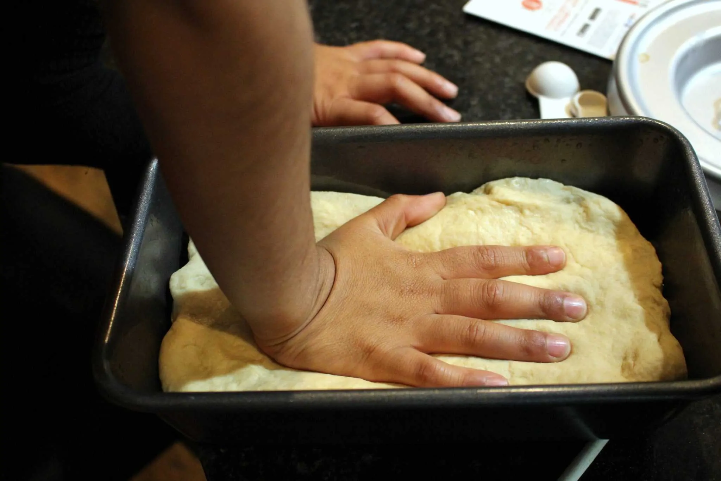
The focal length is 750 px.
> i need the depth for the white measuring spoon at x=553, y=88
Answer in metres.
The depth is 0.485 m.
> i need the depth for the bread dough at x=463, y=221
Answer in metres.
The depth is 0.399 m.
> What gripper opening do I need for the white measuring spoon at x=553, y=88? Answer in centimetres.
Around 3.7 cm, I'd say.
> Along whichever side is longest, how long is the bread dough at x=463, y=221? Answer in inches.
Probably 9.6 in.
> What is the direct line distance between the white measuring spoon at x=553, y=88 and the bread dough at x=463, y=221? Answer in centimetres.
I'd say 14.2 cm.
